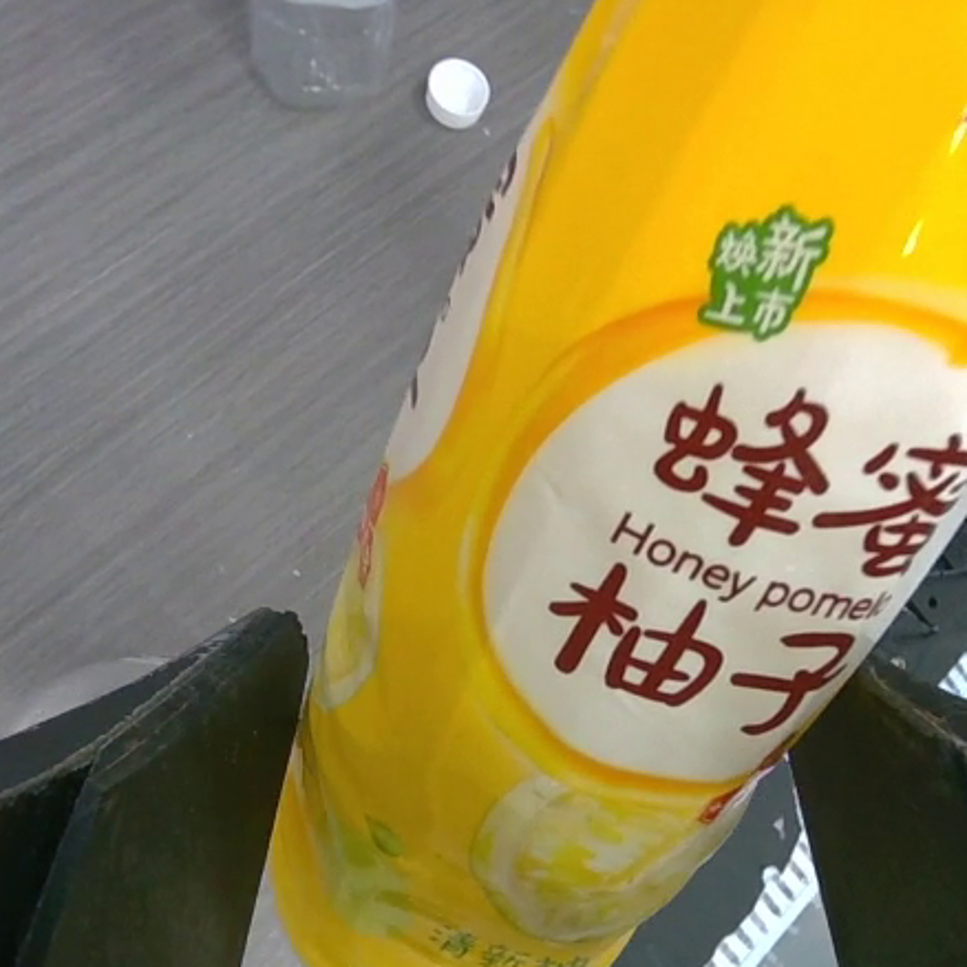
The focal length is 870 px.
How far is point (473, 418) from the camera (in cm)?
8.0
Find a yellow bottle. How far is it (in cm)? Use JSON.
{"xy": [804, 232], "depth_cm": 6.0}
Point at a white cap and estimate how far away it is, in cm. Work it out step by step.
Pixel: (460, 89)
Edge pixels: (458, 58), (458, 129)
Apparent size = 129 − 58 = 71 px
Actual size ≈ 3.5 cm
Distance from the camera = focal length × actual size / apparent size = 870 × 3.5 / 71 = 42.9 cm
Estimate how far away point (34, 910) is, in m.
0.072
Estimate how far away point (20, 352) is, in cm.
37.4
